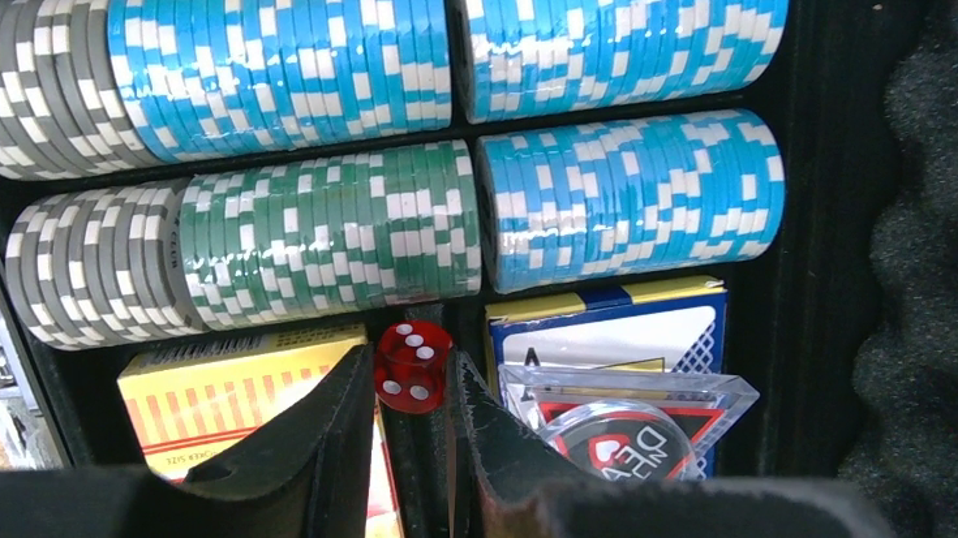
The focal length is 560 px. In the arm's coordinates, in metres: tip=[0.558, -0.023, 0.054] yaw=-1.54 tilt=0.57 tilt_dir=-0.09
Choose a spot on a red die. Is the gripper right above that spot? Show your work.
Red die: pixel (413, 345)
Where the gripper would land: (409, 357)
Error right in the image ≈ 0.001 m
Error up in the image ≈ 0.003 m
Image right, in the arm's axes = (cos(yaw), sin(yaw)) = (cos(-1.54), sin(-1.54)) = (0.031, -1.000)
Image up, in the arm's axes = (-sin(yaw), cos(yaw)) = (1.000, 0.031)
Move = error right × image right + error up × image up = 0.001 × (0.031, -1.000) + 0.003 × (1.000, 0.031) = (0.003, -0.001) m
New position = tip + move = (0.558, -0.023) + (0.003, -0.001) = (0.561, -0.024) m
Length of the move = √(0.003² + (-0.001)²) = 0.003 m
Lined up (within 0.02 m)? 0.003 < 0.02, so yes
